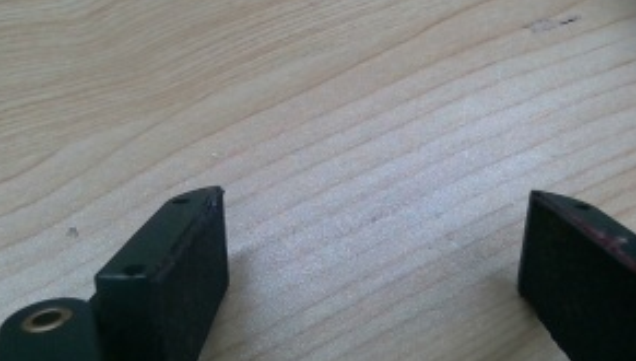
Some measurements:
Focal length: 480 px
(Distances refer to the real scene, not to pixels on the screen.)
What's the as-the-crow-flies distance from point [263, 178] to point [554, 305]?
0.072 m
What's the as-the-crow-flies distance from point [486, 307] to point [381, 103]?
0.061 m
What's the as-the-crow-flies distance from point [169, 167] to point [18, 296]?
0.044 m
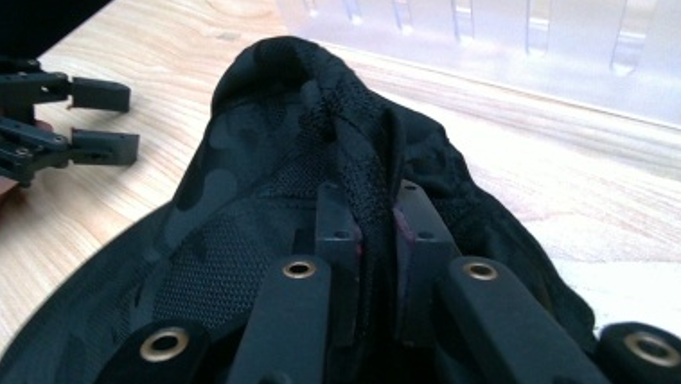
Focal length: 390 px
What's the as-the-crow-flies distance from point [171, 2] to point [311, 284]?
0.459 m
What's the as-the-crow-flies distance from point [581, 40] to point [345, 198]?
0.158 m
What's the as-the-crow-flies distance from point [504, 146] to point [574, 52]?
0.053 m
